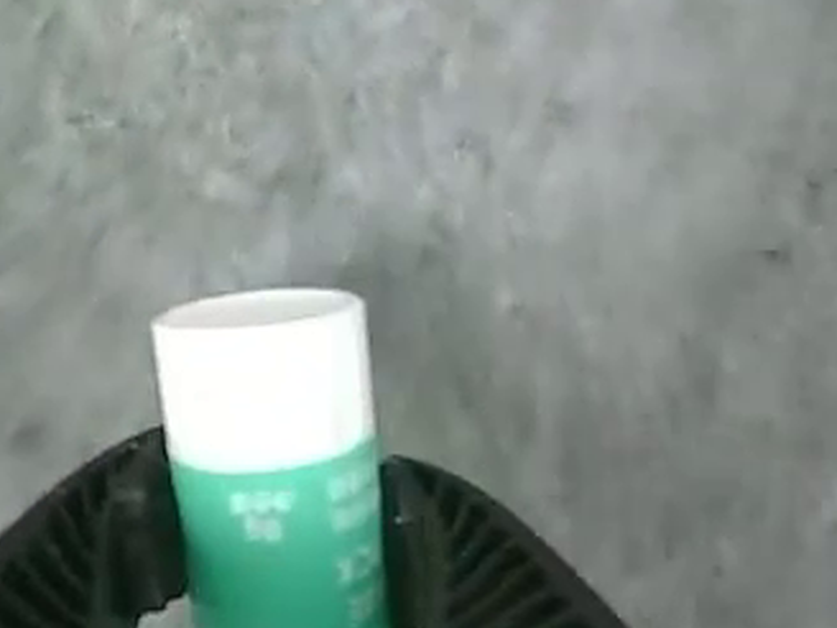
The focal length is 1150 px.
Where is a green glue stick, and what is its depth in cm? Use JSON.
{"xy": [294, 624], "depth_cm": 11.6}
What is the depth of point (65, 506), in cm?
11.4
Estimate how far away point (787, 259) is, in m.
0.16
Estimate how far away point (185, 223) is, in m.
0.14
